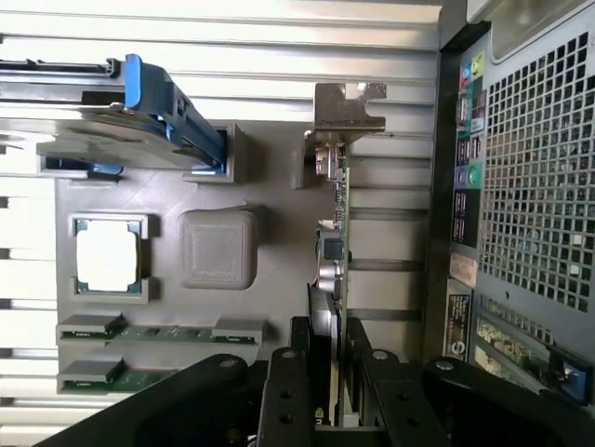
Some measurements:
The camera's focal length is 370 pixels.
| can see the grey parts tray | Y |
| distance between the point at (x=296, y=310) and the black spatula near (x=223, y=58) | not in this picture |
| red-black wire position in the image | not found |
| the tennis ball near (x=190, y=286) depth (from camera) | not in the image |
